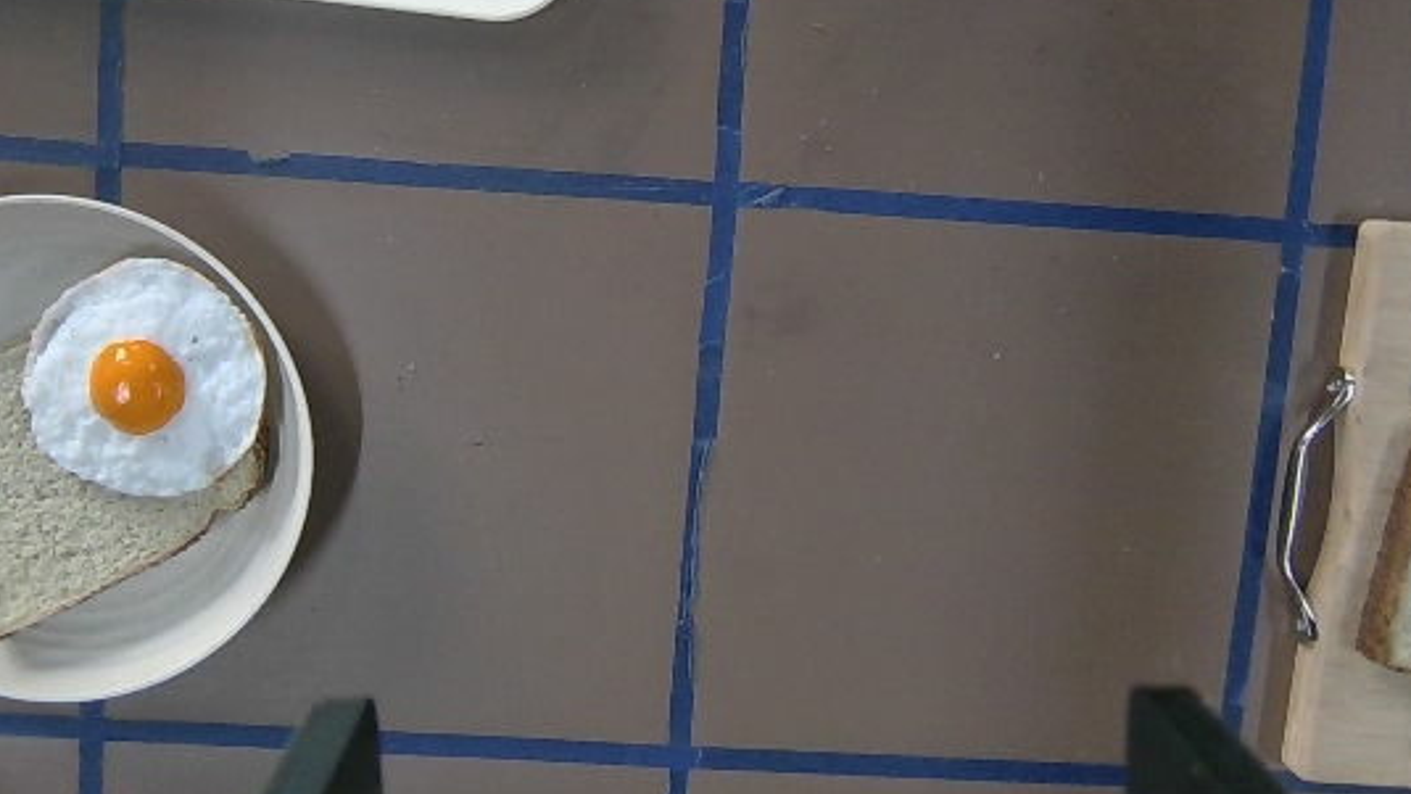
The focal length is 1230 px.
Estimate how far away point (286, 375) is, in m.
0.474
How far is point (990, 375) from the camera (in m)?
0.499
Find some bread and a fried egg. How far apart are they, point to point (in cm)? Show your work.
Bread: at (30, 539), depth ≈ 46.5 cm
Fried egg: at (149, 375), depth ≈ 45.0 cm
Gap across the image ≈ 8.2 cm
Depth gap = 46.5 − 45.0 = 1.5 cm
Total distance = √(gap across the image² + depth gap²) = √(8.2² + 1.5²) = 8.3 cm
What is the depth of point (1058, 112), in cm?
48.8
